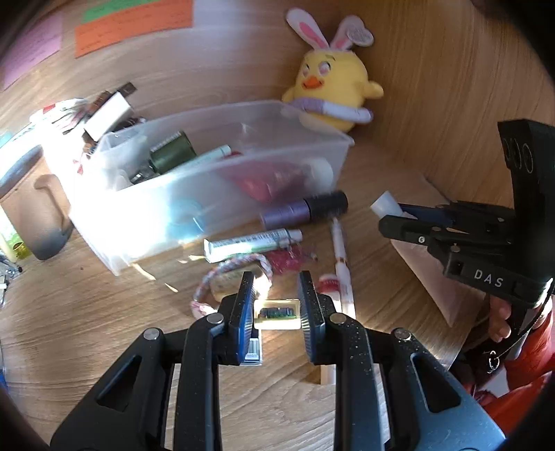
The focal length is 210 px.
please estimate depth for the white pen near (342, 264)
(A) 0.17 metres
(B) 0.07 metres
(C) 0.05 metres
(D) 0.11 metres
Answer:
(A)
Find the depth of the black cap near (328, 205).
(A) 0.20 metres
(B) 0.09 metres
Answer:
(A)
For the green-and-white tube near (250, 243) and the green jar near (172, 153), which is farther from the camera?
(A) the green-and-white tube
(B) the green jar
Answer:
(B)
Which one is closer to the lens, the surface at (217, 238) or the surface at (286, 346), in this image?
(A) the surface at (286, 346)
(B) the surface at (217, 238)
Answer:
(A)
